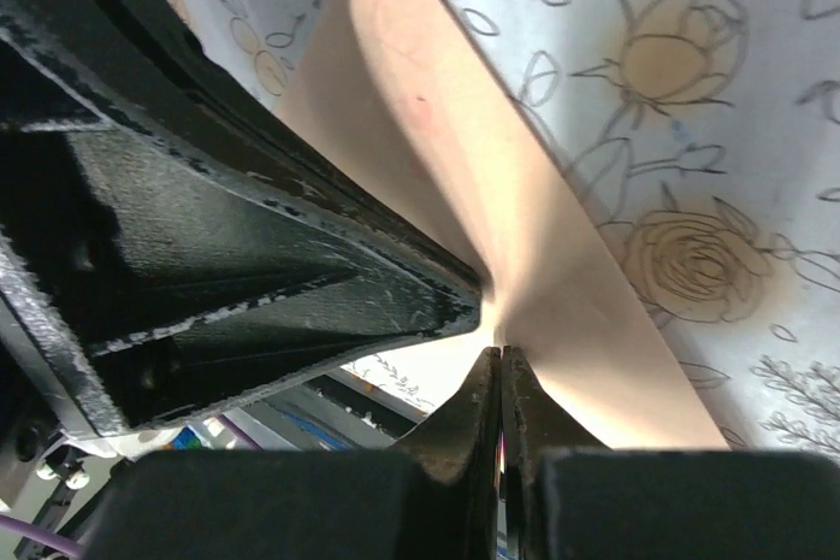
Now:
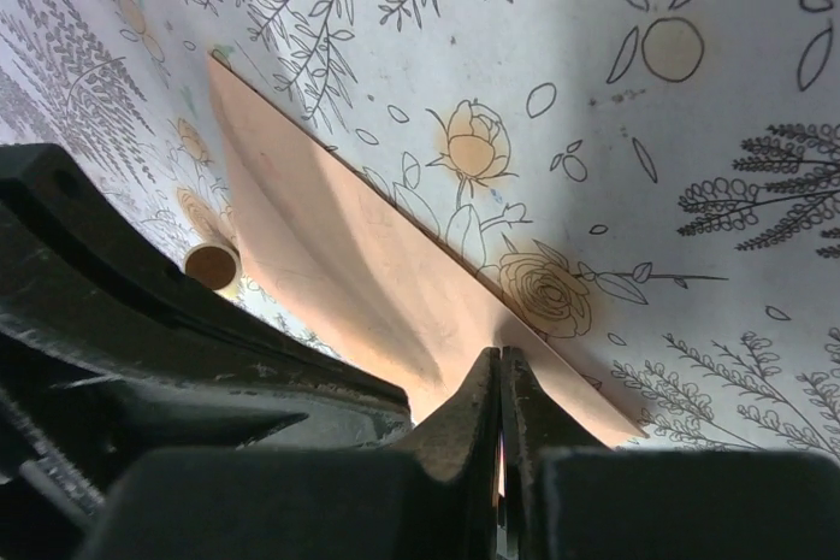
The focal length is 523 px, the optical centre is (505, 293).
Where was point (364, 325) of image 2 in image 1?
hidden
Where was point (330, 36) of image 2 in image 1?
out of view
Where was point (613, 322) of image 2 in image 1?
[790, 312]
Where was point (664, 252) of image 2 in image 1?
out of view
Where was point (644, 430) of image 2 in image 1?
[761, 435]
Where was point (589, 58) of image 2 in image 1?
out of view
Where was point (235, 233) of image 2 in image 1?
hidden
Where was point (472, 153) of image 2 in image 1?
[664, 65]
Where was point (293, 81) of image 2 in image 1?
out of view
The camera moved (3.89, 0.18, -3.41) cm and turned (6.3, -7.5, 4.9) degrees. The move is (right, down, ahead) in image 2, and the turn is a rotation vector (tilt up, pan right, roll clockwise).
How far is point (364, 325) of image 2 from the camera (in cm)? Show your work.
Match in image 1: hidden, so can't triangulate
Estimated depth: about 19.9 cm
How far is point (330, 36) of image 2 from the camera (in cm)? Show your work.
Match in image 1: out of view, so can't triangulate
Estimated depth: about 11.6 cm
